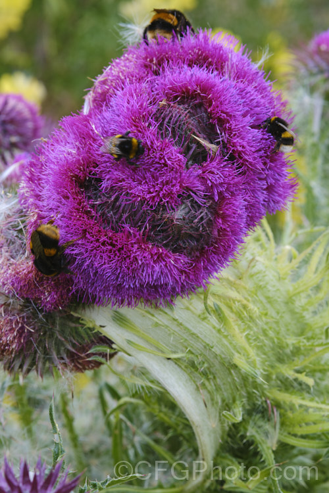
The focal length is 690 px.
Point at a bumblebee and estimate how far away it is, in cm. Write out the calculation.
Pixel: (48, 250)
Endpoints: (42, 224), (53, 275)
Size in pixels = √((53 - 42)² + (275 - 224)²) = 52 px
Actual size ≈ 1.7 cm
Distance from the camera = focal length · actual size / size in pixels = 690 · 1.7 / 52 = 22.6 cm
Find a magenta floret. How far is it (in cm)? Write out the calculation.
Pixel: (170, 177)
Endpoints: (42, 304), (249, 59)
Size in pixels = √((249 - 42)² + (304 - 59)²) = 321 px
Actual size ≈ 10.3 cm
Distance from the camera = focal length · actual size / size in pixels = 690 · 10.3 / 321 = 22.1 cm
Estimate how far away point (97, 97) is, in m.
0.251
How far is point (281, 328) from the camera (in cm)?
25.7
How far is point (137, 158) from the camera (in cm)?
21.3
